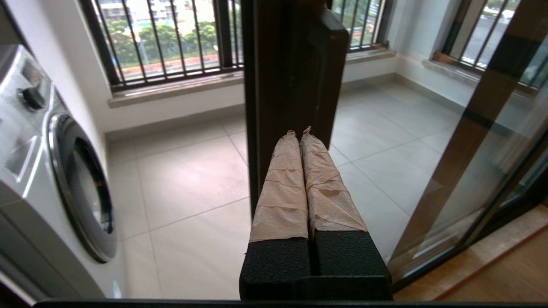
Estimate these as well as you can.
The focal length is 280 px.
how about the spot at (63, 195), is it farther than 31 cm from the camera yes
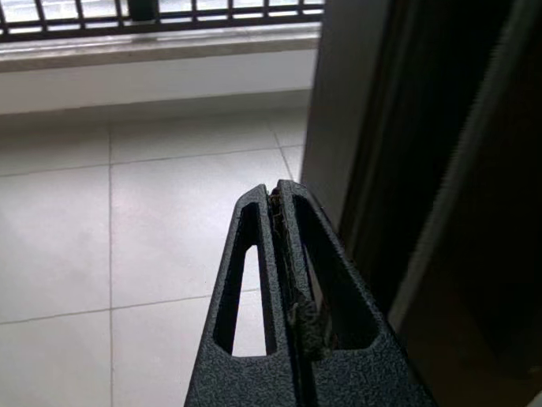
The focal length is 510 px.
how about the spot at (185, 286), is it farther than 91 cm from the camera yes
